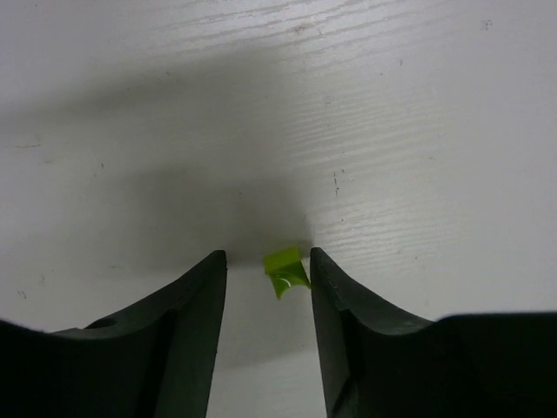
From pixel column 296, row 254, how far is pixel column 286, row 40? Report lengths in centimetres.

My estimate is 8.4cm.

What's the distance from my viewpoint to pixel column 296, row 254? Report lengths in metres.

Around 0.149m.

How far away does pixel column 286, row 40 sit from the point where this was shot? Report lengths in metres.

Roughly 0.122m.

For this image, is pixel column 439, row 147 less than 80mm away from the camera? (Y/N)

N

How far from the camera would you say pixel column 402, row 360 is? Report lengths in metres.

Roughly 0.043m.

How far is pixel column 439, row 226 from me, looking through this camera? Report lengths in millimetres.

Looks like 157mm.

